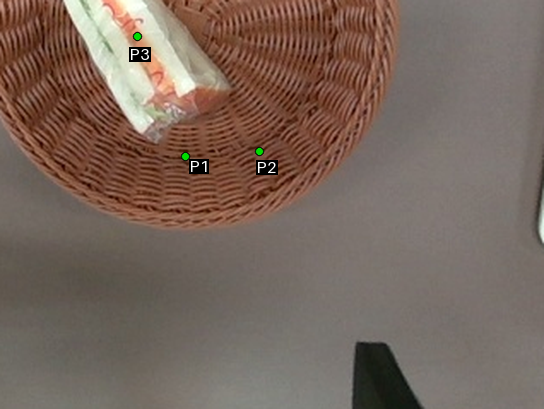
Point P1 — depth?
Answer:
52.8 centimeters
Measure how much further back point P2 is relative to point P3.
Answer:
12.2 centimeters
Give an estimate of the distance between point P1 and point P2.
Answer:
5.9 centimeters
